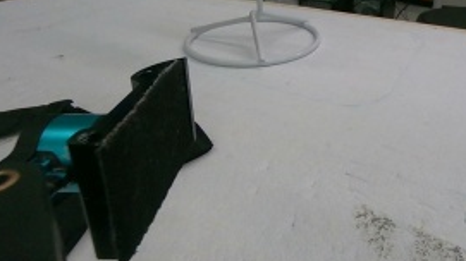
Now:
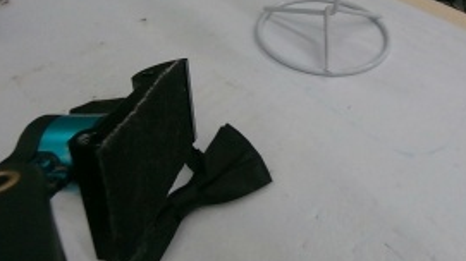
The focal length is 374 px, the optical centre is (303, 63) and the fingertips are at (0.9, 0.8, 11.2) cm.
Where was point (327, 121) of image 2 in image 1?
[267, 96]
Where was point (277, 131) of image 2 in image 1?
[215, 111]
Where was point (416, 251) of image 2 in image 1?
[380, 173]
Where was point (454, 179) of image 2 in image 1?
[404, 115]
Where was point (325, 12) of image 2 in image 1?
[251, 18]
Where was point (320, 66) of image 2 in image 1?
[254, 60]
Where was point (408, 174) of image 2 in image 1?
[357, 119]
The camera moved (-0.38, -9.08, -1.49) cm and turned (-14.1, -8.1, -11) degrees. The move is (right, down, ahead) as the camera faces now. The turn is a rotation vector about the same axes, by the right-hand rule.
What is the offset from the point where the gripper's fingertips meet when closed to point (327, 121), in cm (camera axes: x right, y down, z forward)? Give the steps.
In image 1: (267, 96)
Lens distortion: small
With the camera's turn undone = (267, 96) rotated by (14.1, 8.1, 11) degrees = (323, 1)
Parallax in y = 1 - 121 = -120 px
Pixels from centre = 1 - 63 = -62 px
Depth = (focal length · move down - pixels from centre · move ahead) / parallax = (374 · (-9.08) - (-62) · (-1.49)) / (-120) = (-3395.92 - 92.38) / (-120) = -3488.3 / (-120) = 29.1 cm
Right of the camera = (x - centre x) · depth / focal length = (327 - 303) · 29.1 / 374 = 1.9 cm
Down from the camera = (y - centre y) · depth / focal length = (121 - 63) · 29.1 / 374 = 4.5 cm
From the fingertips = (right, down, depth) - fingertips = (1.9, 4.5, 29.1) - (0.9, 0.8, 11.2) = (1.0, 3.7, 17.9) cm
Is that point where the fingertips would close? no
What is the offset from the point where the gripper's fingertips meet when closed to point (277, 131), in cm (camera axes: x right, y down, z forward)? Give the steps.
In image 1: (215, 111)
Lens distortion: small
With the camera's turn undone = (215, 111) rotated by (14.1, 8.1, 11) degrees = (271, 7)
Parallax in y = 7 - 131 = -124 px
Pixels from centre = 7 - 63 = -56 px
Depth = (focal length · move down - pixels from centre · move ahead) / parallax = (374 · (-9.08) - (-56) · (-1.49)) / (-124) = (-3395.92 - 83.44) / (-124) = -3479.36 / (-124) = 28.1 cm
Right of the camera = (x - centre x) · depth / focal length = (277 - 303) · 28.1 / 374 = -2.0 cm
Down from the camera = (y - centre y) · depth / focal length = (131 - 63) · 28.1 / 374 = 5.1 cm
From the fingertips = (right, down, depth) - fingertips = (-2.0, 5.1, 28.1) - (0.9, 0.8, 11.2) = (-2.9, 4.3, 16.9) cm
Is that point where the fingertips would close? no
